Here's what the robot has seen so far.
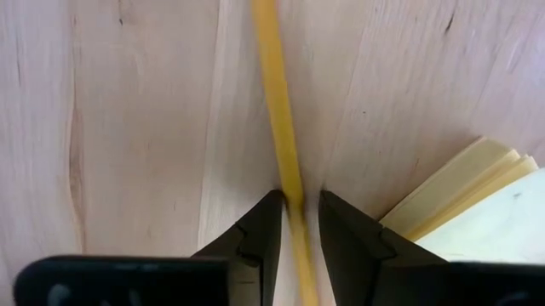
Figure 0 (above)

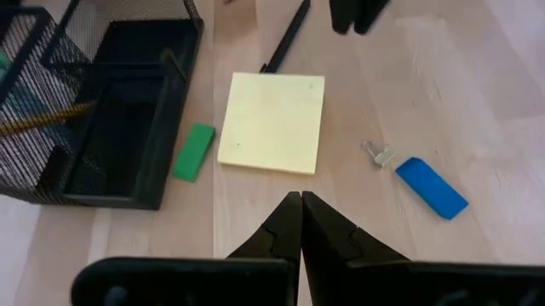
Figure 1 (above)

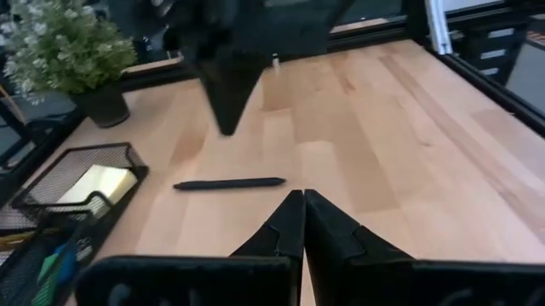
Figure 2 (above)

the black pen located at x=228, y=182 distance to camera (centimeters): 34.6
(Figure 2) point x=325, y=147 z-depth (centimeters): 37.0
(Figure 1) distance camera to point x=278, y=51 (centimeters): 26.7
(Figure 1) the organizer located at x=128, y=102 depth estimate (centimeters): 24.5
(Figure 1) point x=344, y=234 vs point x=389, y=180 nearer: point x=344, y=234
